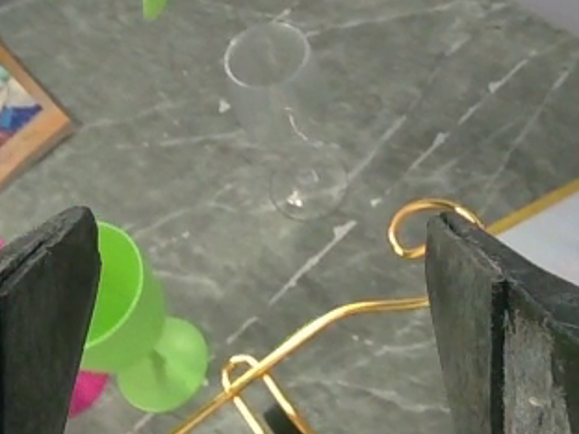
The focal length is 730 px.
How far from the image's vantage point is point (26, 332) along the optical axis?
10.5 centimetres

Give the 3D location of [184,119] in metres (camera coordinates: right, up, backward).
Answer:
(-0.101, 0.094, -0.696)

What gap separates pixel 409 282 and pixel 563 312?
494 millimetres

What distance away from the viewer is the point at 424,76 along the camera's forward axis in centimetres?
66.7

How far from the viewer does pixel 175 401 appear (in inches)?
22.43

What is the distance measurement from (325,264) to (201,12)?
32.4cm

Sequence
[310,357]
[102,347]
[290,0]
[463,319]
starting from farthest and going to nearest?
[290,0], [310,357], [102,347], [463,319]

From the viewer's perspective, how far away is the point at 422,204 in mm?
602

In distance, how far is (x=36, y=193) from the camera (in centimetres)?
68.7

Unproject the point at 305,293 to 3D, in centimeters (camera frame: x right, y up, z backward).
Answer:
(1.3, -6.0, -59.2)

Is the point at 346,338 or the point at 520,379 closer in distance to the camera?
the point at 520,379

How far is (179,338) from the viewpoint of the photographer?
593 millimetres

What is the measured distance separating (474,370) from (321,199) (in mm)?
525

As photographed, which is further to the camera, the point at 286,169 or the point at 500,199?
the point at 286,169

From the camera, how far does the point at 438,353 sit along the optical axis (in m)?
0.123

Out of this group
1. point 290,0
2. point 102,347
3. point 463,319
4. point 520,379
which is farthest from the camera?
point 290,0

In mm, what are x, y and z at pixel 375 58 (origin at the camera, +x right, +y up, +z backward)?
(83, 152, -688)

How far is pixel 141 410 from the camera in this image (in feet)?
1.884

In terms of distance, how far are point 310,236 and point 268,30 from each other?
19.0 centimetres

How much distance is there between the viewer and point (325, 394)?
55.4cm

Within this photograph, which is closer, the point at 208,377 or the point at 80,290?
the point at 80,290

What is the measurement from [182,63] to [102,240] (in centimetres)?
31.4

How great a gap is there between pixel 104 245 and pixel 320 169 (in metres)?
0.234
